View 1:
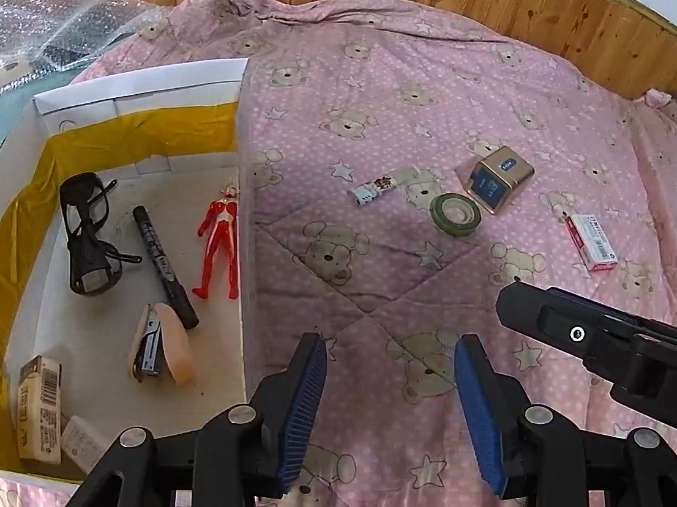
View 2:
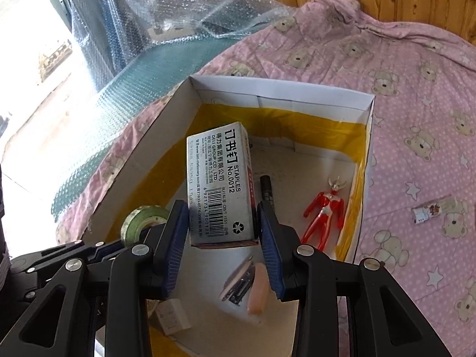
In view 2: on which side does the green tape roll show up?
left
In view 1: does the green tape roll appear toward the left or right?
right
